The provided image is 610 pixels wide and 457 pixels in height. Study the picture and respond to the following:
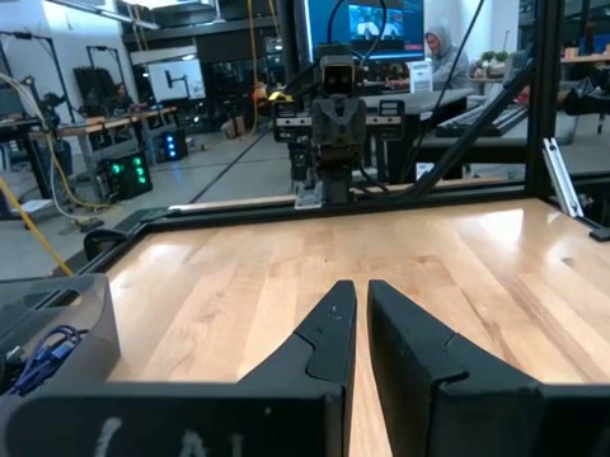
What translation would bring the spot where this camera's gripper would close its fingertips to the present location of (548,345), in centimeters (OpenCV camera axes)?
(20.1, 8.4, 24.4)

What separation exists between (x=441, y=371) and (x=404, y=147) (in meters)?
1.025

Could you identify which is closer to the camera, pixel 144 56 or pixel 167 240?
pixel 167 240

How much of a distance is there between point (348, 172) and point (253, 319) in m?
0.383

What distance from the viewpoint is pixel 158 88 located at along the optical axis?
555.9 cm

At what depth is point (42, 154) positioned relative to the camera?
389.2 cm

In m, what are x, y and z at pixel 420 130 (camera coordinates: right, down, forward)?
(0.291, -0.248, 1.028)

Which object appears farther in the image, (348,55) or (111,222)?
(111,222)

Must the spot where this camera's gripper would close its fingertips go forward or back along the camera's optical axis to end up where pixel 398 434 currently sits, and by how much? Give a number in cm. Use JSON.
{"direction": "back", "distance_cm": 3.1}

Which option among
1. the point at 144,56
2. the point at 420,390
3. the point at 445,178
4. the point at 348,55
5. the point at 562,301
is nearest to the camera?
the point at 420,390

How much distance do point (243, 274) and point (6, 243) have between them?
377.0 centimetres

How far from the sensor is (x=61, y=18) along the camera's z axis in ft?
15.866

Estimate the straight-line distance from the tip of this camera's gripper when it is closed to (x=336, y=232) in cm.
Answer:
56.3

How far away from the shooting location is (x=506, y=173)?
0.932 m

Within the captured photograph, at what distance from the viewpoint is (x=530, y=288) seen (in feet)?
1.456

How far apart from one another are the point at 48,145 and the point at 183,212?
359.3 centimetres

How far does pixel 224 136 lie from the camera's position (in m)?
6.296

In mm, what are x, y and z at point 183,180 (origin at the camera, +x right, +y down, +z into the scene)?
(-1418, -558, 4887)

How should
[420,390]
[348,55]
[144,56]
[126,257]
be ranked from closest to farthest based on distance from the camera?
[420,390] < [348,55] < [126,257] < [144,56]

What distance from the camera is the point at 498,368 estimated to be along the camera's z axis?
6.0 centimetres

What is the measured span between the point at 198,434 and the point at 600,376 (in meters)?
0.381

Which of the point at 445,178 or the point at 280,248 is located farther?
the point at 445,178

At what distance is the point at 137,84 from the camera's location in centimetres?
558.0

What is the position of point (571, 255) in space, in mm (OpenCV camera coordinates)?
(336, 35, 503)

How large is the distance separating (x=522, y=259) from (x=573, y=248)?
79 millimetres

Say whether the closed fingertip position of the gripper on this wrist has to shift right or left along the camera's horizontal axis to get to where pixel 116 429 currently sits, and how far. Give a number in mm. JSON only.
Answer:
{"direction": "left", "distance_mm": 31}

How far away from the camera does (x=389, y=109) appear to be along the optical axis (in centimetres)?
58.2
